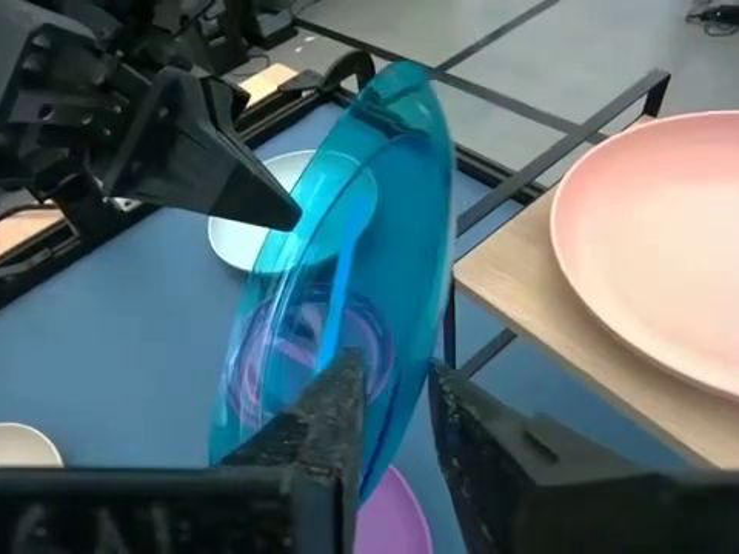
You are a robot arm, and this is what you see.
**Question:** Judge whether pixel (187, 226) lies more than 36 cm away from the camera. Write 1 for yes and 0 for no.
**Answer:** 1

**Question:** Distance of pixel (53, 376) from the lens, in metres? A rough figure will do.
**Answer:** I'd say 0.49 m.

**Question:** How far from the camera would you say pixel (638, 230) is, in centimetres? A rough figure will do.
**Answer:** I'd estimate 28 cm.

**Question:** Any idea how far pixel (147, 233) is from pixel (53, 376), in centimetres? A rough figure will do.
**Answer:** It comes to 20 cm.

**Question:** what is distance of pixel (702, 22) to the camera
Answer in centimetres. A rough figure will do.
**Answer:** It's 221 cm away.

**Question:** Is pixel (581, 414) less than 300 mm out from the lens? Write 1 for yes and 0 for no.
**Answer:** 0

